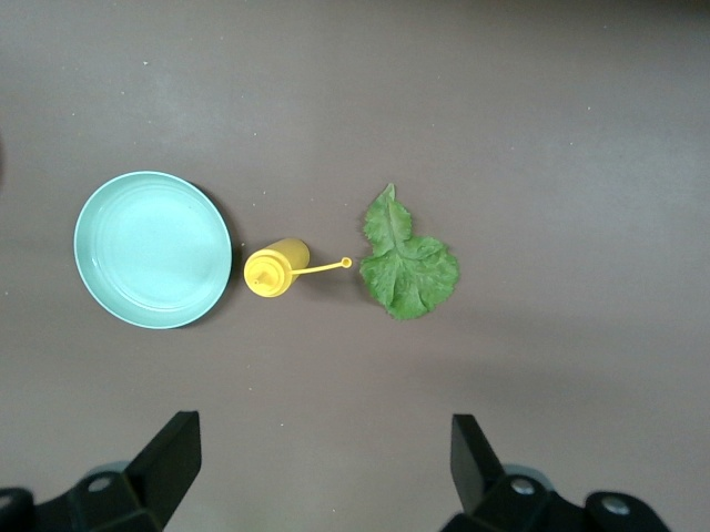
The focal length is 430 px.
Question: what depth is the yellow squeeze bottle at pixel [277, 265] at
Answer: 0.405 metres

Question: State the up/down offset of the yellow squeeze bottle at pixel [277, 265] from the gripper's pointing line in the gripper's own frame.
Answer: up: 0.034 metres

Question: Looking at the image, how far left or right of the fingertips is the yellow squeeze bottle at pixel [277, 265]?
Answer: left: 0.062 metres

